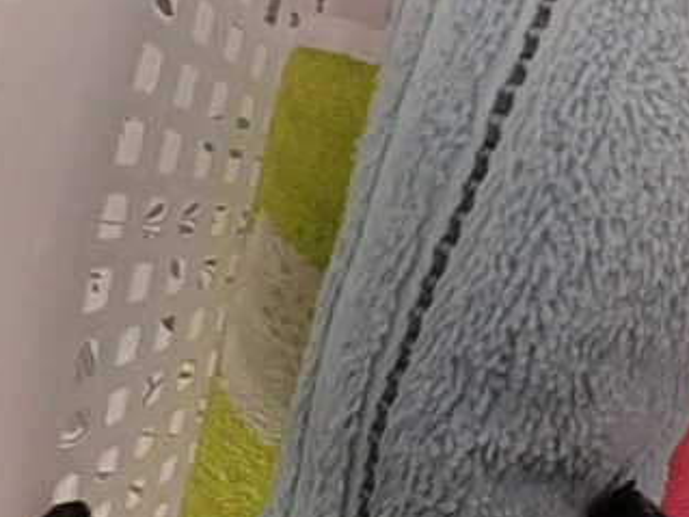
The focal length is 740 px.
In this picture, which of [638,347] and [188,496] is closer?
[638,347]

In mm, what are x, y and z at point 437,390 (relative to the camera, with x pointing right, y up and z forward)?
(11, -15, 84)

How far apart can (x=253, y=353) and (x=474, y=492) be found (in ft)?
0.184

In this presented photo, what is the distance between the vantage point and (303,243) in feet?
0.410

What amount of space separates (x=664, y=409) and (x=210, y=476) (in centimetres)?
8.2

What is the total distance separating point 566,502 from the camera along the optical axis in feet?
0.275

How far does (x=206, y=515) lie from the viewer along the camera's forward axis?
5.22 inches

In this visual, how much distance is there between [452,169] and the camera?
0.279ft

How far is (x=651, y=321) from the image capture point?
0.083 meters

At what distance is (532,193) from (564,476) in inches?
1.34

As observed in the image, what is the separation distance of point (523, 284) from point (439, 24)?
0.033 meters

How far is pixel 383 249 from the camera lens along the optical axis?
3.46 inches

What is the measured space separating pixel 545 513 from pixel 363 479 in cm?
2.2

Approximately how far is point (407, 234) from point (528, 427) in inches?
1.05

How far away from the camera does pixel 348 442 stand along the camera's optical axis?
8.8 centimetres

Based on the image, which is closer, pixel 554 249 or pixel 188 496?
pixel 554 249

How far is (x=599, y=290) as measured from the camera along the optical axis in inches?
3.23

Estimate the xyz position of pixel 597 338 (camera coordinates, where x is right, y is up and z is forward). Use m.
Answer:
(0.029, -0.010, 0.083)

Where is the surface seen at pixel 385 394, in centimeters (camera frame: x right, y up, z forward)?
(0.5, -1.6, 8.7)

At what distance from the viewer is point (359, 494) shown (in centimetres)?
8.7
